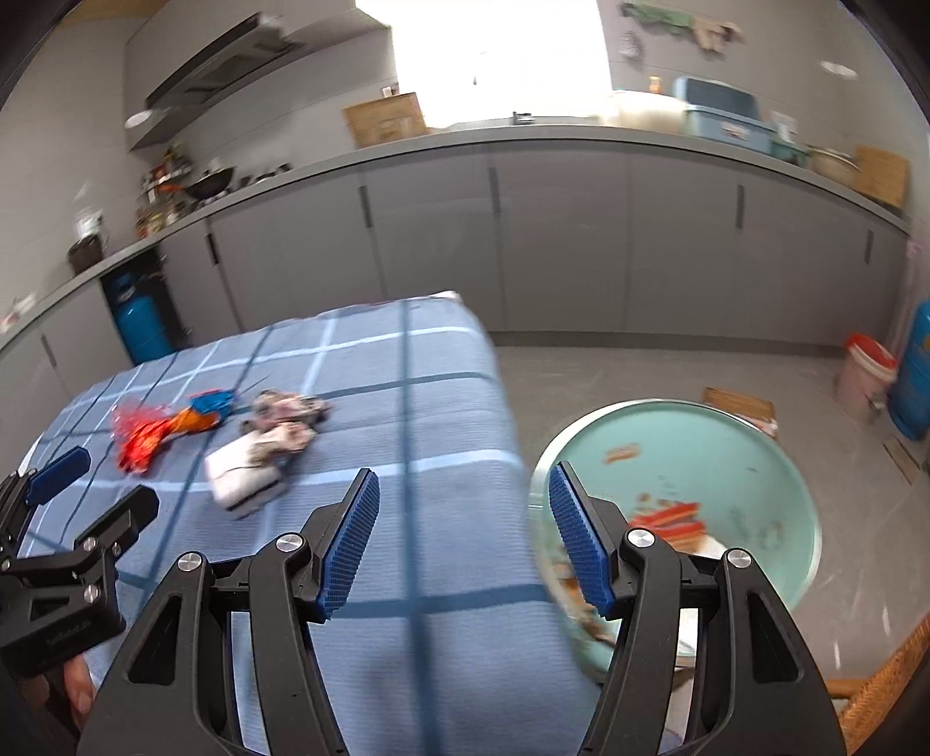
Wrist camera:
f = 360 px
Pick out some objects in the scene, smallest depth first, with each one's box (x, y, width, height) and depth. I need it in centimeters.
- light green trash bin: [530, 400, 291, 279]; 22.1 cm
- cardboard box: [343, 92, 85, 56]; 120.7 cm
- black wok: [184, 167, 51, 34]; 127.9 cm

